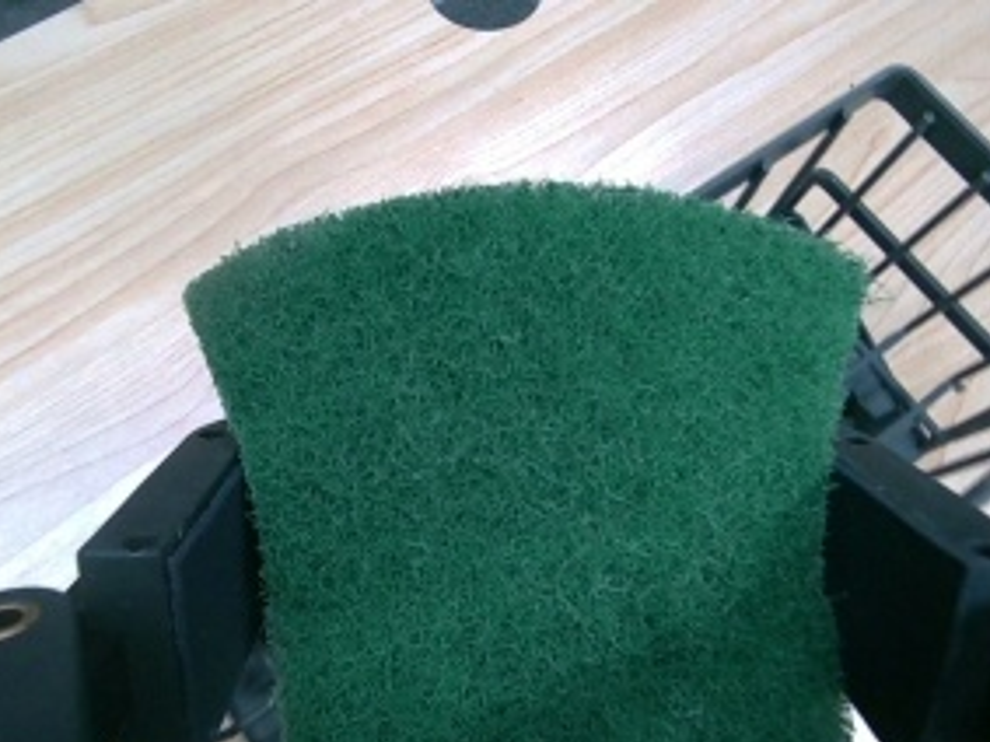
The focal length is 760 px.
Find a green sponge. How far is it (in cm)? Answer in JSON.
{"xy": [526, 362], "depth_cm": 7.3}
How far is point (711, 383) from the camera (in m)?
0.074
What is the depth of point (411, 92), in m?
0.302
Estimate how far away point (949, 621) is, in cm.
6.8
